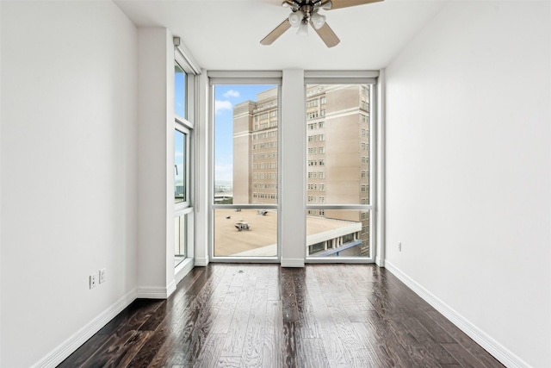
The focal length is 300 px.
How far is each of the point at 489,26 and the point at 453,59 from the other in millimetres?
422

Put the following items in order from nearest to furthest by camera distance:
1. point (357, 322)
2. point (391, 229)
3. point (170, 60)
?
point (357, 322), point (170, 60), point (391, 229)

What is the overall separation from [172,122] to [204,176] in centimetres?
117

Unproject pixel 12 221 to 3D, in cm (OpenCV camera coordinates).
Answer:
(-139, 20, 160)

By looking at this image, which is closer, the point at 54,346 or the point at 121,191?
the point at 54,346

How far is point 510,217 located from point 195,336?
7.51ft

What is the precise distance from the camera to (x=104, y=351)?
2.05 m

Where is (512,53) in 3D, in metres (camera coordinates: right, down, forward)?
(1.49, -0.82, 1.89)

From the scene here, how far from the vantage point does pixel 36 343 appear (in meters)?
1.75

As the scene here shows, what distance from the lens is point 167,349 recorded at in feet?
6.77

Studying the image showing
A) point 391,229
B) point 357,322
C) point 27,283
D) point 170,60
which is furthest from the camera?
point 391,229

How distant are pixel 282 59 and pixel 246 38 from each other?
704mm

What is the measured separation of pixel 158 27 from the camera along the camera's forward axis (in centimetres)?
299

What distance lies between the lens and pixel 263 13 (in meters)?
2.76

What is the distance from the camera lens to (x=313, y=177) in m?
4.39

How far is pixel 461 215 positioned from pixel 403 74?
1.88m

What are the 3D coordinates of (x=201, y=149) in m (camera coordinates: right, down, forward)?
(-1.03, -0.48, 4.17)

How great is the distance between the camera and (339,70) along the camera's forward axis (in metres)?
4.17

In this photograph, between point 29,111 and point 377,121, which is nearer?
point 29,111

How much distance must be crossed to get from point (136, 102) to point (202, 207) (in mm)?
1681

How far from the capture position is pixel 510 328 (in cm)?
190

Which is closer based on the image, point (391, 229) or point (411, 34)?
point (411, 34)

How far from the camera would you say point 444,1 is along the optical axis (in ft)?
8.39
